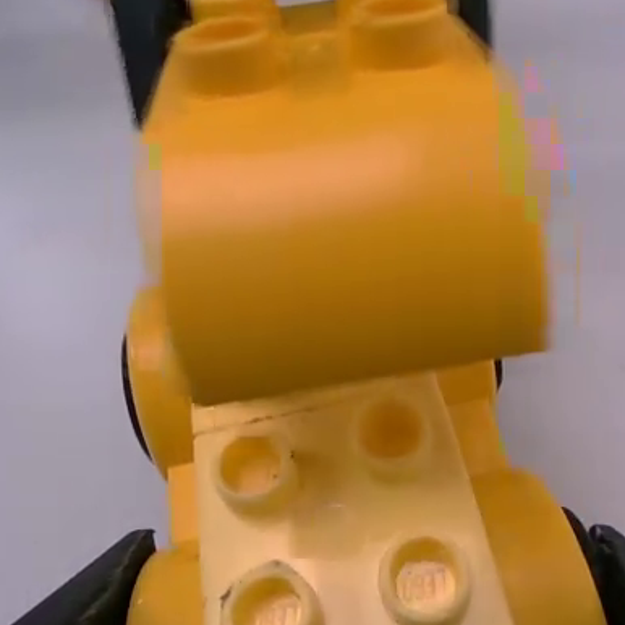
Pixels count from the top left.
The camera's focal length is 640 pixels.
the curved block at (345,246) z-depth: 2.1 inches.
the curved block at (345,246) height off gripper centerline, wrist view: 2.2 inches up.
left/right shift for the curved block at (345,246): 0.1 inches to the left.
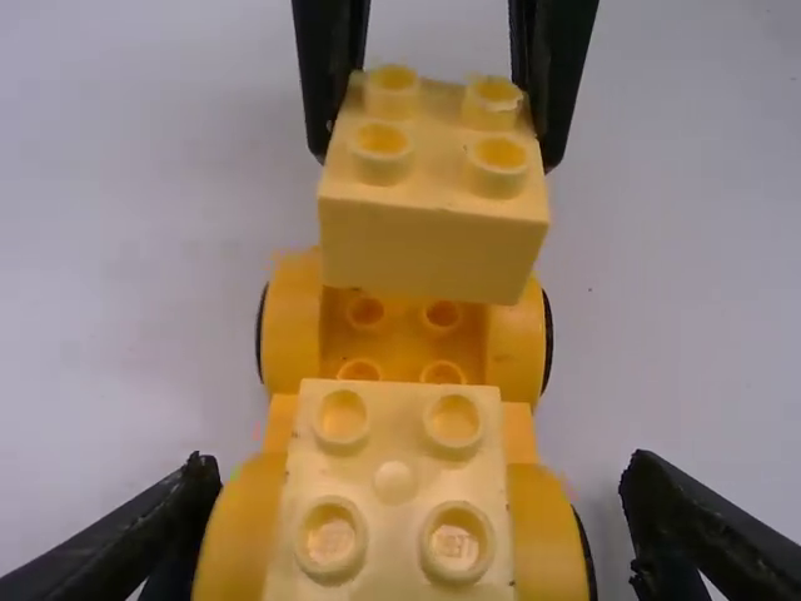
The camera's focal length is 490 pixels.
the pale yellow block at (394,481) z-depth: 2.8 inches.
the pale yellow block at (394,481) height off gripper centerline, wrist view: 0.7 inches up.
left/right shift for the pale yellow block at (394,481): 0.1 inches to the left.
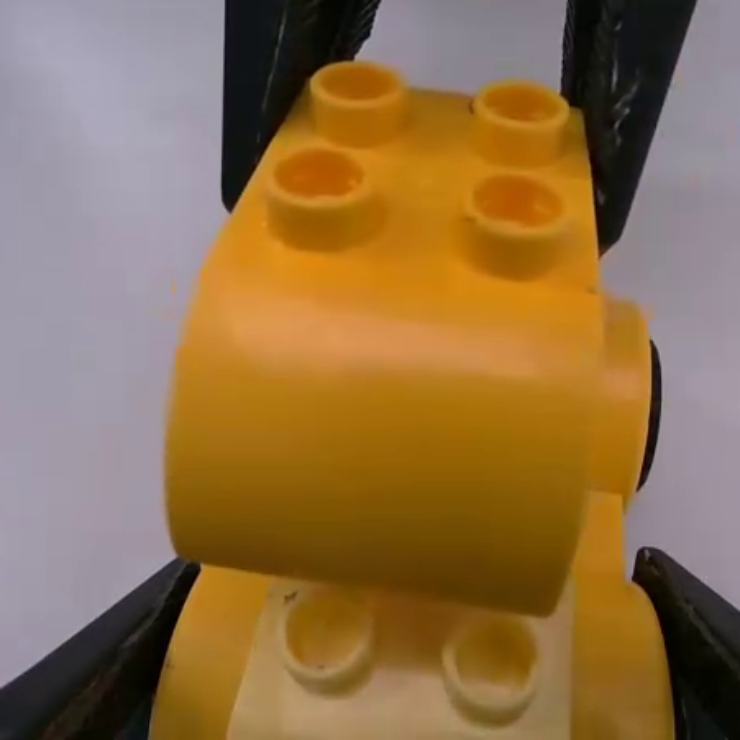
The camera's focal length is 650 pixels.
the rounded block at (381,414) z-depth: 2.0 inches.
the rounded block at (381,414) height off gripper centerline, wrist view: 1.8 inches up.
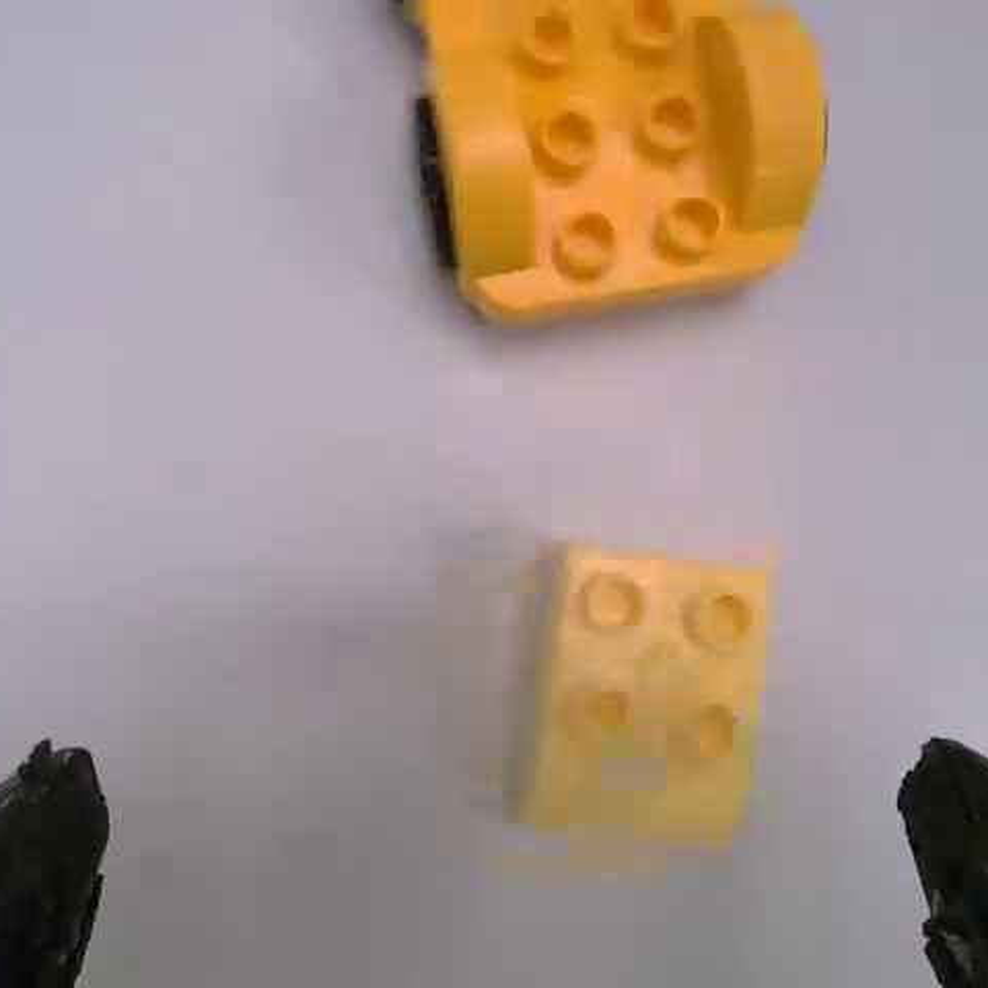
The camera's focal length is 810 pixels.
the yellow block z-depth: 4.6 inches.
